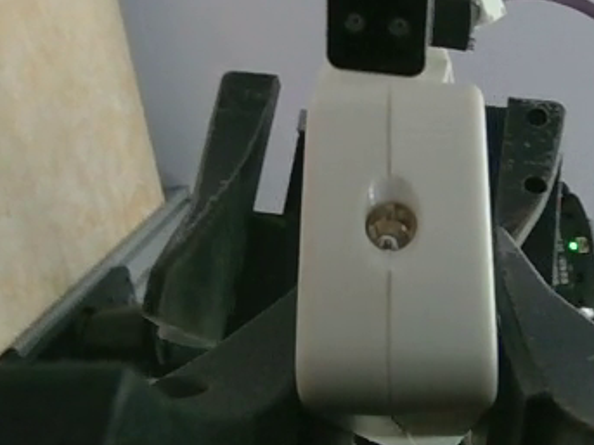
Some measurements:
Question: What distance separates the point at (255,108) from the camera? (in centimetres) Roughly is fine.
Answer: ~27 centimetres

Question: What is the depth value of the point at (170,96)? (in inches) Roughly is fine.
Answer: ~35 inches

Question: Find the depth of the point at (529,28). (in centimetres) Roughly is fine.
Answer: ~80 centimetres

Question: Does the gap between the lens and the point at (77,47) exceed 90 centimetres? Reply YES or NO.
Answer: NO

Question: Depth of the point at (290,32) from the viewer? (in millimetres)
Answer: ~847 millimetres

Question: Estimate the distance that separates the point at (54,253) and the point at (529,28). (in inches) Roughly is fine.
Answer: ~21 inches

